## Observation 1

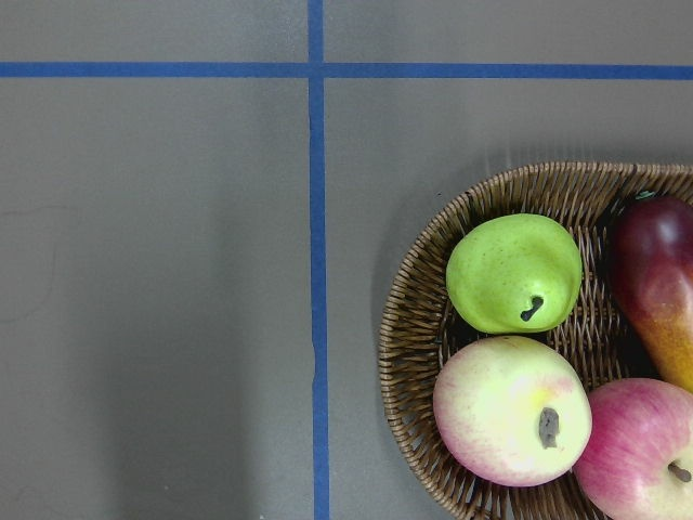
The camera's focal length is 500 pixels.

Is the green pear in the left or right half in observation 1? right
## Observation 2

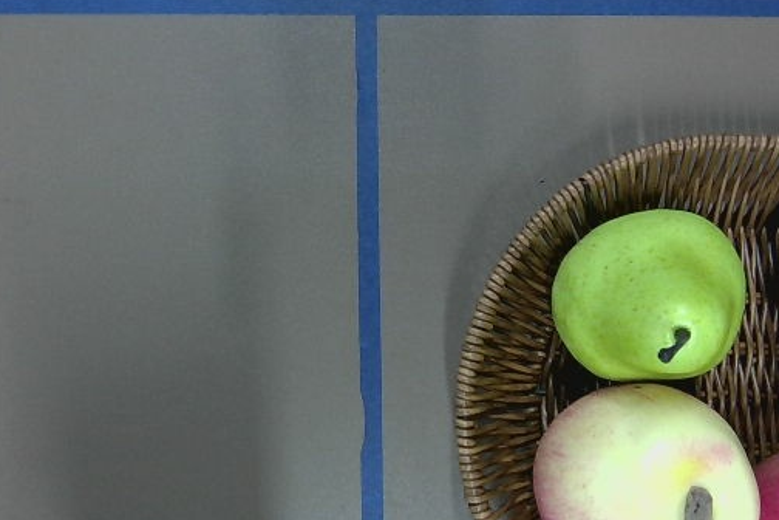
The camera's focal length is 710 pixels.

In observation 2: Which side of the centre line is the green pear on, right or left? right
